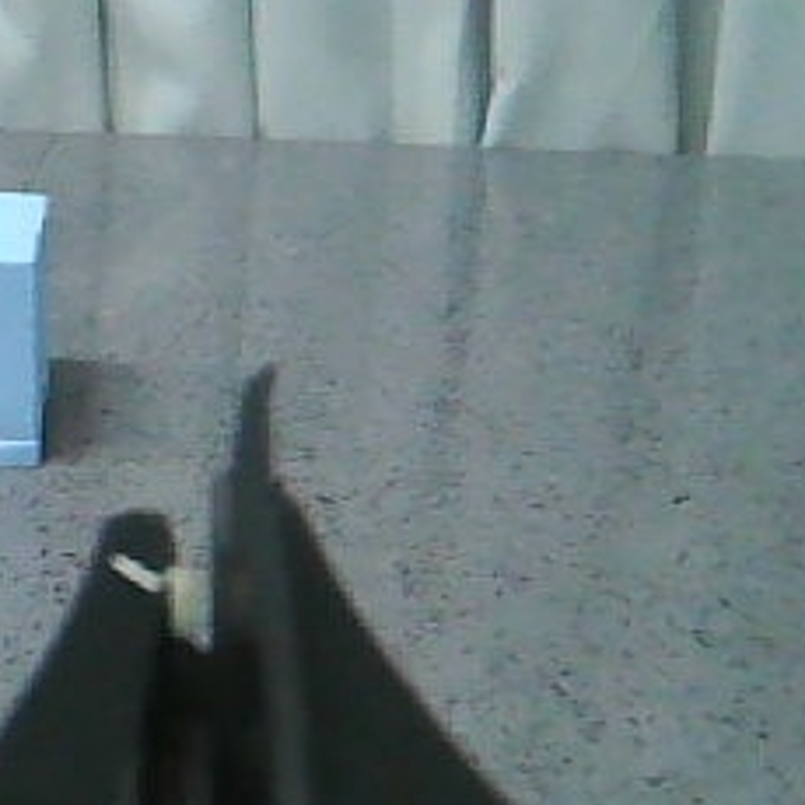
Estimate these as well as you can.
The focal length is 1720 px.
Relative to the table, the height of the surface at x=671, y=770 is 0 mm.
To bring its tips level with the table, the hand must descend 145 mm.
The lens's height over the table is 209 mm.
